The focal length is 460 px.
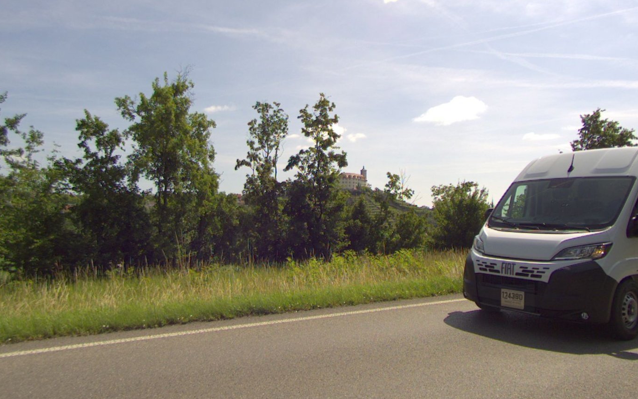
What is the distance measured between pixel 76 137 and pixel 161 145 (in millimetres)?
4136

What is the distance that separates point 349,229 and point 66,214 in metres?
15.4

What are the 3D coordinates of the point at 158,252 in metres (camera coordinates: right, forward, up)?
(-6.80, 18.79, -2.16)

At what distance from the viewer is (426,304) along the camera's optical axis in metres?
7.56

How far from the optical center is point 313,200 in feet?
86.5

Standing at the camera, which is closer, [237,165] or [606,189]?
[606,189]

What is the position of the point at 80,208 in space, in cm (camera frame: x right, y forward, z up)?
(-1047, 1918, -36)

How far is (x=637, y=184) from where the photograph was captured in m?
8.15

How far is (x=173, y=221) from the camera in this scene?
21.0 meters

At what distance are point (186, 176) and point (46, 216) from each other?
19.9 ft

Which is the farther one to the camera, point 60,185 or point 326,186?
point 326,186

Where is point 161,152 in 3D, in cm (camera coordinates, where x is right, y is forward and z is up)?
(-701, 1984, 203)

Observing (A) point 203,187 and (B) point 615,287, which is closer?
(B) point 615,287

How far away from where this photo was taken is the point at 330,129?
2614 cm

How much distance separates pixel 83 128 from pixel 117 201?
3840 mm

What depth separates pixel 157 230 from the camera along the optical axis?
810 inches

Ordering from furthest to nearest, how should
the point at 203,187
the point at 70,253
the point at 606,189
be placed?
the point at 203,187 → the point at 70,253 → the point at 606,189

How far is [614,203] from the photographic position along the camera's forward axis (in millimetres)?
8456

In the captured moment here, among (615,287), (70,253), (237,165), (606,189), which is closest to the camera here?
(615,287)

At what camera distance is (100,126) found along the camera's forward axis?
20040 millimetres

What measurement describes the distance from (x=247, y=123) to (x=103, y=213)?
11142 mm

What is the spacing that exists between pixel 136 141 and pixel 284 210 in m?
8.56

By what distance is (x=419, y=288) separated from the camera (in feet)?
29.1
